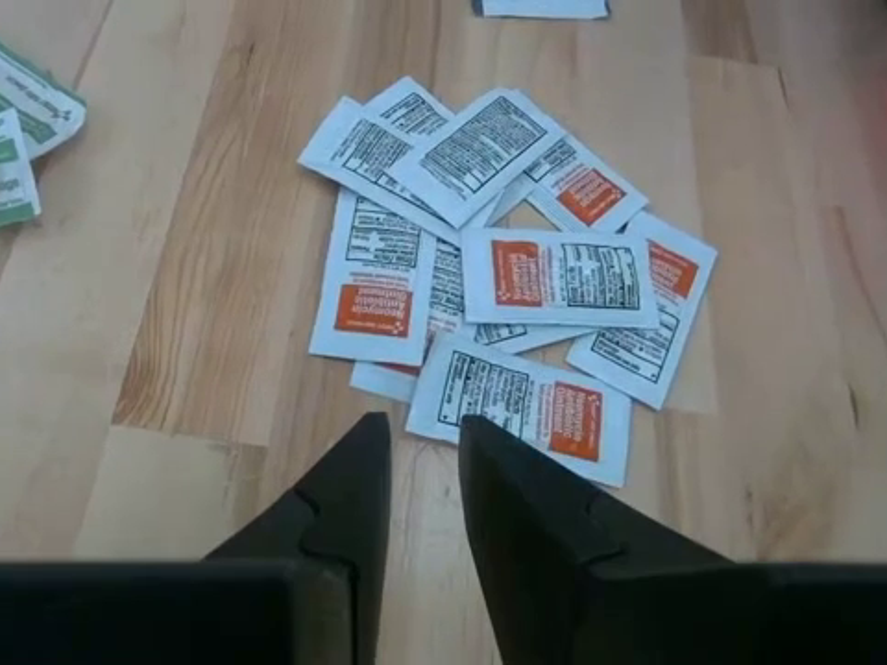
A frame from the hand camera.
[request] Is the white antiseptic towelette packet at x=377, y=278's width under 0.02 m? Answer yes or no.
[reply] no
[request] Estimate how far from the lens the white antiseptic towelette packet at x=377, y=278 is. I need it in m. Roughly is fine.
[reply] 0.18 m
